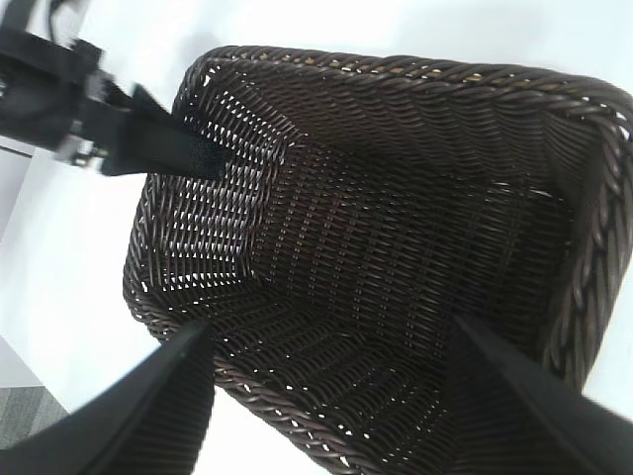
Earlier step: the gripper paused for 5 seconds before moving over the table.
In the actual world, the spot at (x=428, y=247) is how far from the basket at (x=396, y=74)? No need to be exact.
Answer:
12 cm
Could you estimate how far the spot at (x=230, y=189) is from the camera? No need to be exact.
Answer:
39 cm
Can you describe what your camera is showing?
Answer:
My camera looks down at an empty dark woven basket on a white surface, with a black mechanical part reaching in from the upper left and my blurred gripper fingers at the bottom edge.
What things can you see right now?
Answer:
I can see a woven basket, a white surface, a black mechanical part at the upper left, and blurry dark gripper fingers at the bottom.
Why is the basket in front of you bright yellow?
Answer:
It isn't yellow; it's dark brown.
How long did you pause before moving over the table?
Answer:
5 seconds
Give the depth of the basket at (x=396, y=74) relative to the camera. No need to be exact.
Answer:
25 cm
